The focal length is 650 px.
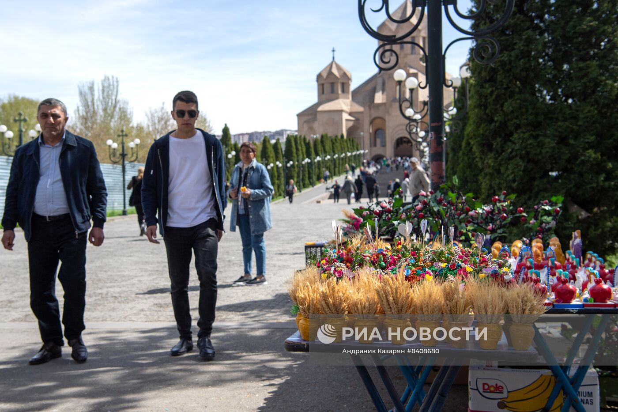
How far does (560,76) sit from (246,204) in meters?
3.97

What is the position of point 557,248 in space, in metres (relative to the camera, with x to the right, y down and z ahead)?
(1.69, 0.29, 4.43)

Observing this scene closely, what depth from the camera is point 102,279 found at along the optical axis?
30.3 ft

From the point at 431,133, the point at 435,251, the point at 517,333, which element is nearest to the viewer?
the point at 517,333

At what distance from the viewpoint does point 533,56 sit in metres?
7.31

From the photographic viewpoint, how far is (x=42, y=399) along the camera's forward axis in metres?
3.92

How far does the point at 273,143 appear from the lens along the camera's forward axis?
54281 mm

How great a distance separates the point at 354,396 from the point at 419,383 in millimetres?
1048

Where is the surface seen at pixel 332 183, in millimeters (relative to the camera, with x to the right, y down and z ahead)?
(2180, -2078, 60156)

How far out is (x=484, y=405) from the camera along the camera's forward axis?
10.3ft

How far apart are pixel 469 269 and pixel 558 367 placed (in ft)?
1.91

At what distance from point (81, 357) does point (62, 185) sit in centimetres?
126

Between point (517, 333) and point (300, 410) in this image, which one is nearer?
point (517, 333)

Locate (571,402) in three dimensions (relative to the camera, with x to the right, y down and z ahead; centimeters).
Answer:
(119, 89, 296)

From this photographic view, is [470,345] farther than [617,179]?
No

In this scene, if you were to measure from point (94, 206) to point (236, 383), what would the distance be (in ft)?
6.09

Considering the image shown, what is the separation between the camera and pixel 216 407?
3729 mm

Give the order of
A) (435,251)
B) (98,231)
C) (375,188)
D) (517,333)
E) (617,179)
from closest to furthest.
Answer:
(517,333) → (435,251) → (98,231) → (617,179) → (375,188)

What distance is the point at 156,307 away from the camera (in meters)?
7.02

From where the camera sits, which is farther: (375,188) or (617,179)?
(375,188)

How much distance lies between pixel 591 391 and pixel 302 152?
55951 millimetres

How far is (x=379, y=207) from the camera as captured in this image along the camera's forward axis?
5.98m

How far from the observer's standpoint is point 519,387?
3098 millimetres
